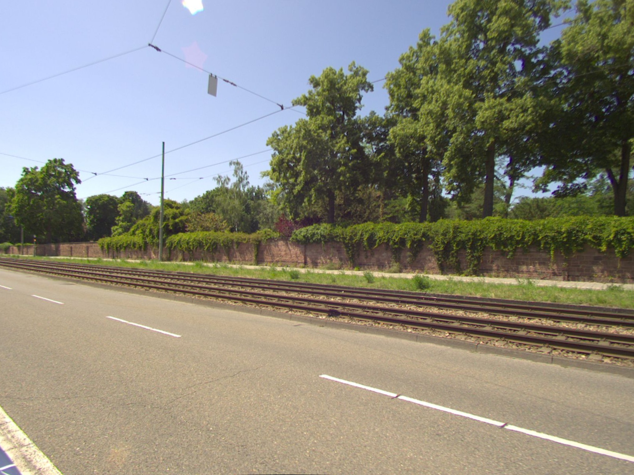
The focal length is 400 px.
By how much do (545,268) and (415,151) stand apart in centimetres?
1562

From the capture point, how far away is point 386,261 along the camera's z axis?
77.3 feet

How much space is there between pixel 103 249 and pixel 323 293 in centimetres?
4369

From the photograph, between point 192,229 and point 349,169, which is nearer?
point 349,169

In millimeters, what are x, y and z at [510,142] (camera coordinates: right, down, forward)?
(12435, -5996, 26530)

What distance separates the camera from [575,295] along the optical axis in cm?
1144

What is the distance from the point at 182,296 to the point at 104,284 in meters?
6.13

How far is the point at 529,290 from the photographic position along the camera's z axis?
12277mm

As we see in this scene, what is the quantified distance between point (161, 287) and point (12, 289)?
5.07m

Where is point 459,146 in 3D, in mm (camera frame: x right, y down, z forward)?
(8028, -5027, 23153)

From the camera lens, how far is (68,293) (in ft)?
40.3

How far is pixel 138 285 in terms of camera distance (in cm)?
1496

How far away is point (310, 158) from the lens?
86.4ft

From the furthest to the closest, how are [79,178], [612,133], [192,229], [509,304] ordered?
[79,178] → [192,229] → [612,133] → [509,304]

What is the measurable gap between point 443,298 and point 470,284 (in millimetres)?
3219

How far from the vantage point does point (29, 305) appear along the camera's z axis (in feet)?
30.3

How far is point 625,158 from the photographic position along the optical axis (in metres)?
24.3

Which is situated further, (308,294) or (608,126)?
(608,126)

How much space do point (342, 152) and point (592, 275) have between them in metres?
16.3

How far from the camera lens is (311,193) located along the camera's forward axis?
27.5 metres

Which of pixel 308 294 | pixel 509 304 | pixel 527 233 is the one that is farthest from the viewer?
pixel 527 233

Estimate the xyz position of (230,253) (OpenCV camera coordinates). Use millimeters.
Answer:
(-7134, 1260, 32248)
